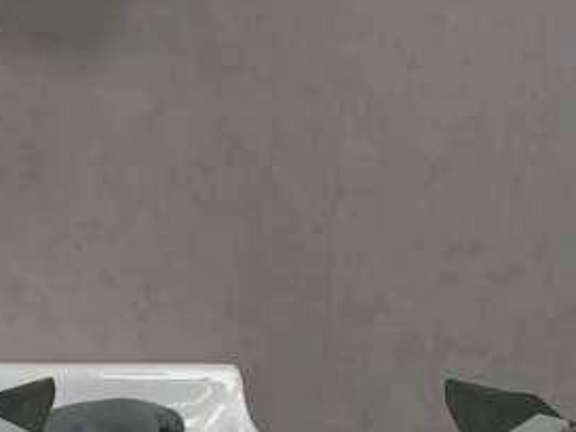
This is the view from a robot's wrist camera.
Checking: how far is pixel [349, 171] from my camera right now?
69.3 cm
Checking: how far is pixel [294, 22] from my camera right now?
66.7 cm
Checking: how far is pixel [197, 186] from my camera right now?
65.4 cm
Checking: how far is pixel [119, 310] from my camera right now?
64.4 cm
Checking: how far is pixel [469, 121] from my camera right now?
72.3 cm
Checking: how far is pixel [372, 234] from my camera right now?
70.5 cm
